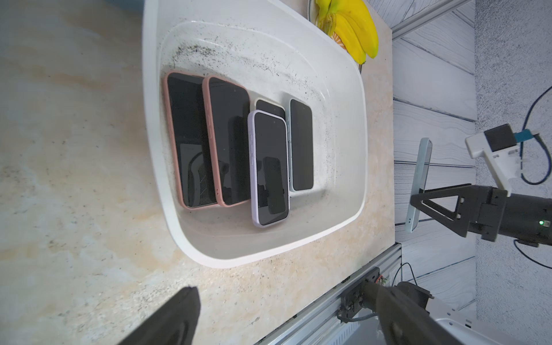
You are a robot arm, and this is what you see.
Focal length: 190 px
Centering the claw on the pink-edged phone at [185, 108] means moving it 10 cm to the left and 6 cm up.
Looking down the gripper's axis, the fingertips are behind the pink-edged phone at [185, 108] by 16 cm.
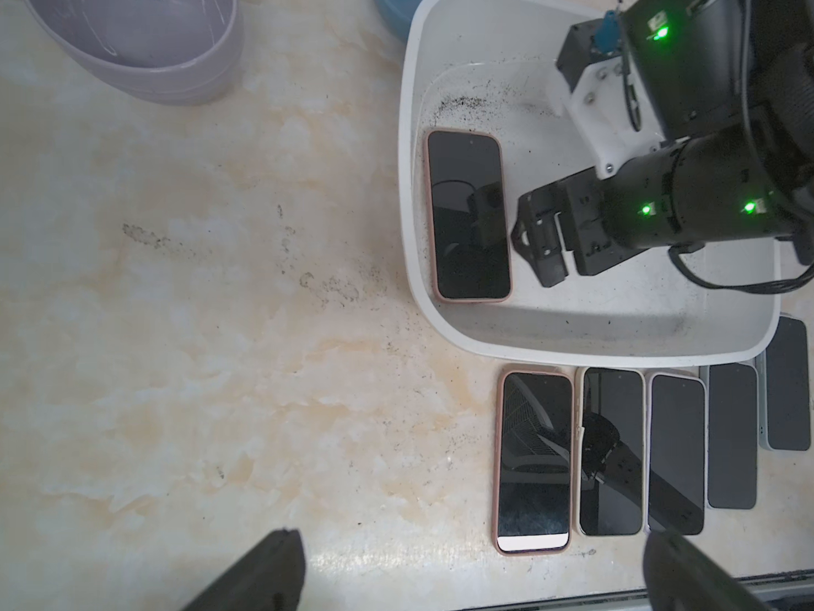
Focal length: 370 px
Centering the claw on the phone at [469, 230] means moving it 1 cm to the right and 1 cm up.
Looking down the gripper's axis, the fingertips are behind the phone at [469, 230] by 27 cm.
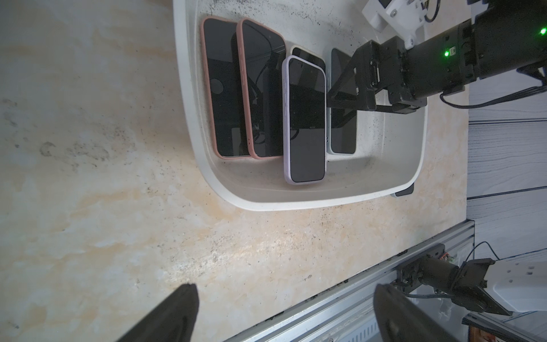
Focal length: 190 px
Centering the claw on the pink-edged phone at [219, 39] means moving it 6 cm to the left and 12 cm up.
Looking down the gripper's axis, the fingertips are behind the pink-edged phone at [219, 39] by 18 cm.
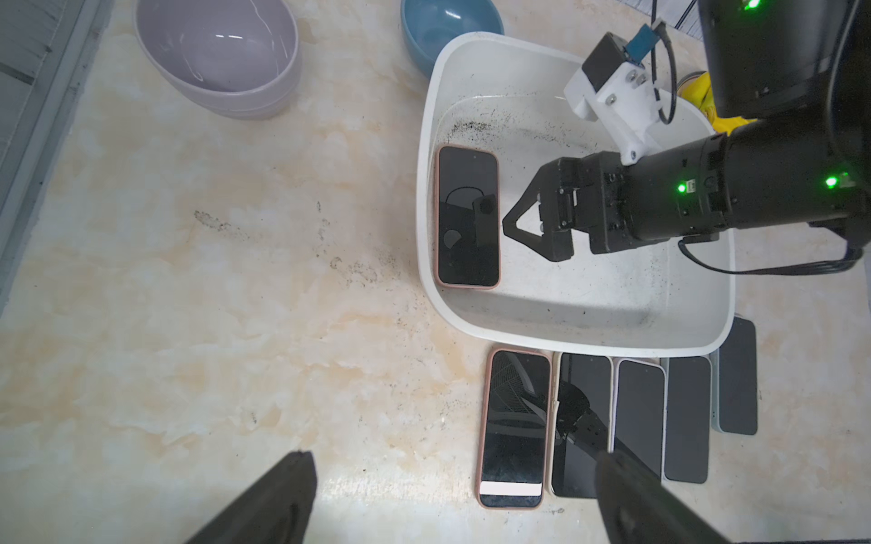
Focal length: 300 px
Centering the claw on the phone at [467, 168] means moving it 3 cm to the right and 4 cm up.
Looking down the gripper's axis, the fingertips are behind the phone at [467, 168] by 29 cm.
